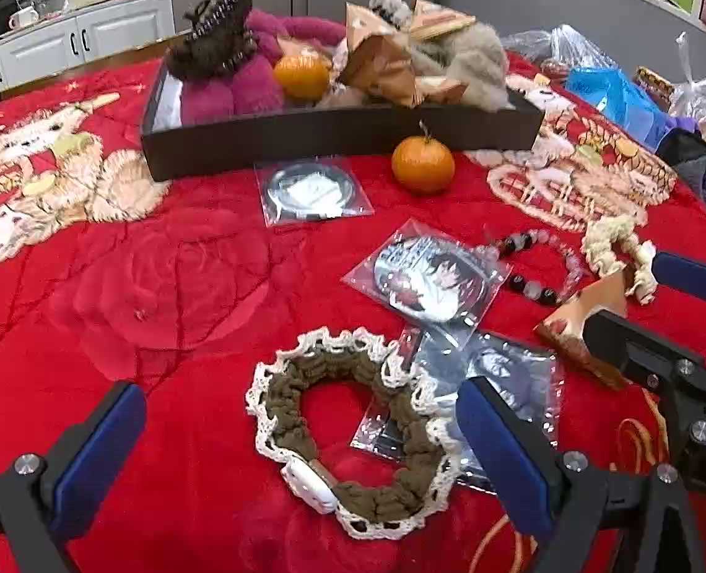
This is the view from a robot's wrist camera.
Q: Please determine how far apart the red-blanketed worktop at x=65, y=291 and the spot at x=88, y=97 are. (Unit: cm) Return JSON.
A: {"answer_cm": 30.8}
Q: Find the real distance, not the image one, between the spot at x=101, y=98 and the dark disc at x=427, y=278. (Unit: cm) Return JSON.
A: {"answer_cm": 38.9}
Q: Under 15 centimetres from the camera, the spot at x=278, y=229? Return JSON.
A: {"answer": false}
Q: The red-blanketed worktop at x=65, y=291 farther than the spot at x=140, y=399 by (cm)? Return JSON.
A: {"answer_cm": 5.6}
Q: Is the spot at x=101, y=98 nearer to the camera than the dark disc at x=427, y=278, or the other way round? Return JSON.
A: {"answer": "dark disc at x=427, y=278"}
Q: Next: the spot at x=200, y=418 or the spot at x=88, y=97, which is closer to the camera? Return JSON.
A: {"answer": "spot at x=200, y=418"}
Q: ok so the spot at x=197, y=438 and the spot at x=521, y=85, which one is further away from the camera in this shot
Return JSON.
A: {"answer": "spot at x=521, y=85"}
Q: The spot at x=278, y=229 is how far from the spot at x=197, y=438 (cm)? Return JSON.
A: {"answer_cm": 11.4}
